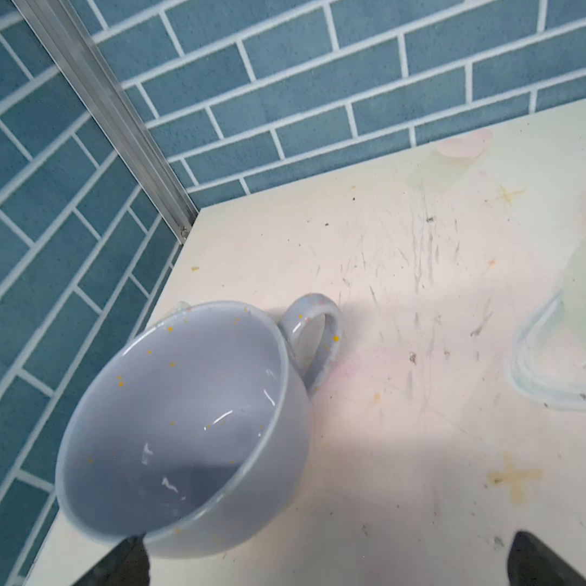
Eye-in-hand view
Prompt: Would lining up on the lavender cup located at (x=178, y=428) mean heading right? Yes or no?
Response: no

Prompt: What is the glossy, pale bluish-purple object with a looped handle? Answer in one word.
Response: Cup

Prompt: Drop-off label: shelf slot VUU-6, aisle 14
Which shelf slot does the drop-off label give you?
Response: The label gives shelf slot VUU-6.

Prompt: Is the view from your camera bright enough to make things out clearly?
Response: Yes, the scene is evenly lit and easy to make out.

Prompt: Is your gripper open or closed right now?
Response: Open, fingers apart.

